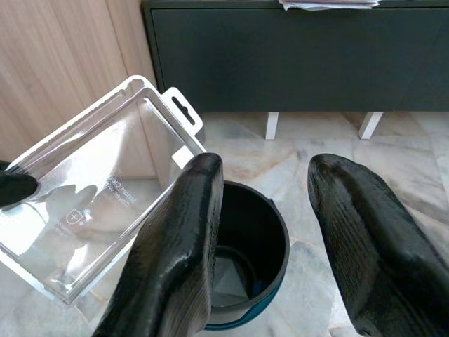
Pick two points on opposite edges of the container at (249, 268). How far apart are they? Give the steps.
Physical size ~ 26.5 cm
Edges: (243, 323), (259, 193)
Apparent size = sqrt((259 - 243)**2 + (323 - 193)**2) = 131 px
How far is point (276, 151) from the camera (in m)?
1.063
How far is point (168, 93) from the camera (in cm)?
25.3
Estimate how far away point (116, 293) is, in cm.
5.4
